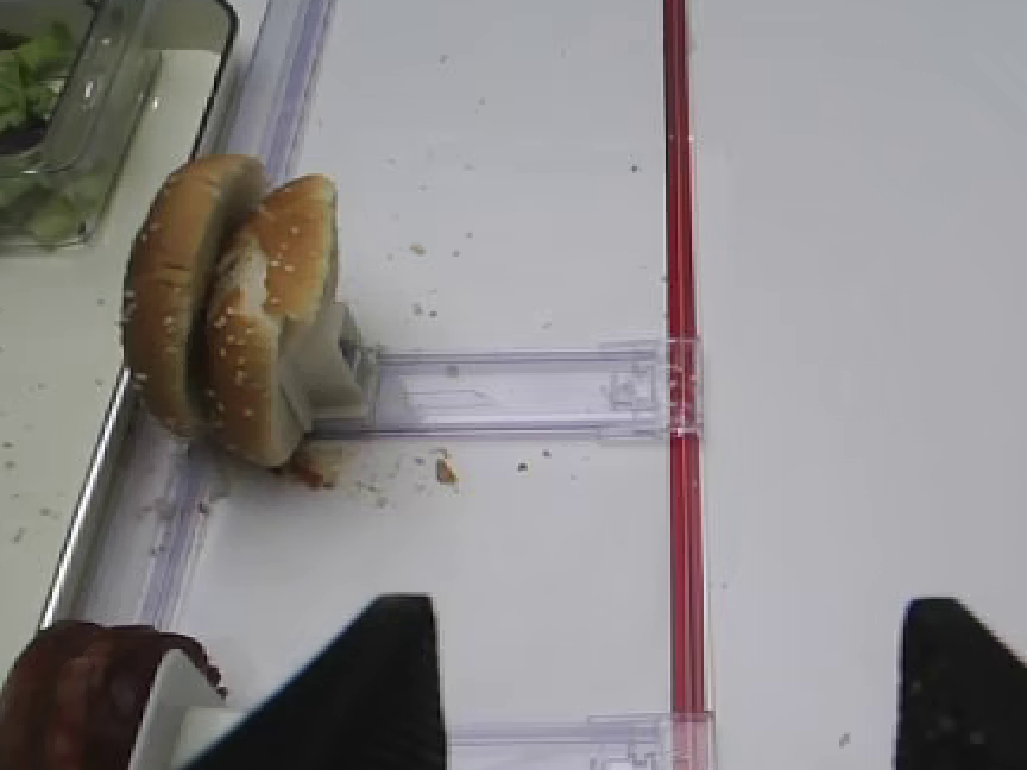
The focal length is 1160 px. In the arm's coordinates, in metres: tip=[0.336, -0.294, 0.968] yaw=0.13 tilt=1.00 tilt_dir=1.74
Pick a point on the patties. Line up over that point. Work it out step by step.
Patties: pixel (72, 745)
Where the gripper would land: below the image
Offset right in the image ≈ -0.148 m
Offset up in the image ≈ 0.046 m
Image right, in the arm's axes = (cos(yaw), sin(yaw)) = (cos(0.13), sin(0.13)) = (0.992, 0.130)
Image up, in the arm's axes = (-sin(yaw), cos(yaw)) = (-0.130, 0.992)
Move = offset right × image right + offset up × image up = -0.148 × (0.992, 0.130) + 0.046 × (-0.130, 0.992) = (-0.153, 0.026) m
Goal = tip + move = (0.336, -0.294) + (-0.153, 0.026) = (0.183, -0.268) m
Length of the move = √((-0.153)² + 0.026²) = 0.155 m
Lined up before moving (within 0.02 m)? 0.155 ≥ 0.02, so no
